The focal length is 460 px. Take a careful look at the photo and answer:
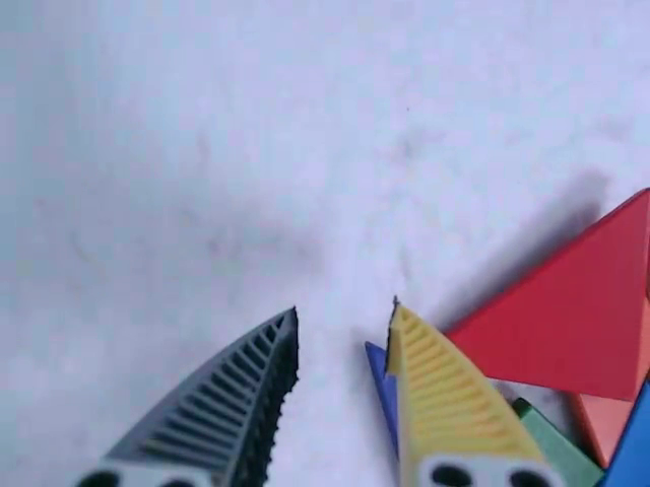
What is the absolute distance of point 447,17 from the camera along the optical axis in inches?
6.01

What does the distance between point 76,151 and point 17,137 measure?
0.018 metres

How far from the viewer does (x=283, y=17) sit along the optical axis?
0.149 meters

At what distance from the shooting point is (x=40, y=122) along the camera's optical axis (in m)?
0.143

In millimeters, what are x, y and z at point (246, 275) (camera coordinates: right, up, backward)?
(-25, -10, -147)

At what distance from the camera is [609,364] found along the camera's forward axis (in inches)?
5.53

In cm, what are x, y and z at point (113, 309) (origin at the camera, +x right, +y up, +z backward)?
(-6.7, -2.0, -14.5)

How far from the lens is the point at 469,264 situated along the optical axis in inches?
6.01

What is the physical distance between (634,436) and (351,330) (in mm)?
98

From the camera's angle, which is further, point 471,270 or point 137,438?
point 471,270

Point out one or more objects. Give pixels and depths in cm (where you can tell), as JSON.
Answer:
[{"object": "red triangle", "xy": [568, 315], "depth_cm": 14.1}, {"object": "purple triangle", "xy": [378, 380]}]

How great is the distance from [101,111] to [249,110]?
4.6cm

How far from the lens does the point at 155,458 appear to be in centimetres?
8.0

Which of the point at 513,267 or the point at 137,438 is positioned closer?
the point at 137,438

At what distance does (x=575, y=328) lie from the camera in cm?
14.1

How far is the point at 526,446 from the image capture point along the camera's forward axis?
0.258 ft

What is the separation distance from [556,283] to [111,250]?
0.138 metres
